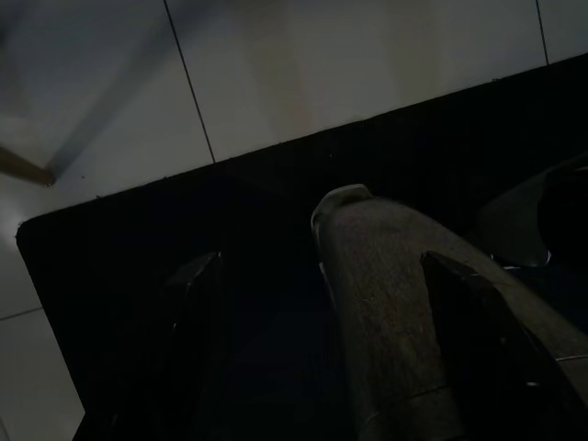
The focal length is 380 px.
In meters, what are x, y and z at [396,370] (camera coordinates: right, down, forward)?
(0.026, 0.040, 0.098)

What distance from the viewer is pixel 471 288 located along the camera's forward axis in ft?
0.274

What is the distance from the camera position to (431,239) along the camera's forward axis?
5.85 inches

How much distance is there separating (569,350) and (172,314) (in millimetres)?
99

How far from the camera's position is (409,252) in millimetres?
138

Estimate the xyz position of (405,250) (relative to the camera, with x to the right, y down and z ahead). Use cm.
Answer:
(4.1, 1.1, 14.0)

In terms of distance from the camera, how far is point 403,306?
113 millimetres

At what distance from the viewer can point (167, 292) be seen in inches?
3.24

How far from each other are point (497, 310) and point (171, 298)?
6.9 centimetres

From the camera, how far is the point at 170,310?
7.7 centimetres

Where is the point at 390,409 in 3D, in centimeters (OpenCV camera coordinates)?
(2.3, 4.7, 9.1)

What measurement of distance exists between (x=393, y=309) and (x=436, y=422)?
0.034m

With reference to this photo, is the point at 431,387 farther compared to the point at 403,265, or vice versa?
the point at 403,265

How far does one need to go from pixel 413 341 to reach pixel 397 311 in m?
0.011

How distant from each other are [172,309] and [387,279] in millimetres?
74

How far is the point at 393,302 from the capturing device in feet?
0.379

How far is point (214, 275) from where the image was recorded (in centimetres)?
10.2

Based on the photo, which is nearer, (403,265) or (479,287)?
(479,287)

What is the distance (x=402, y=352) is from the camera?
0.101 metres
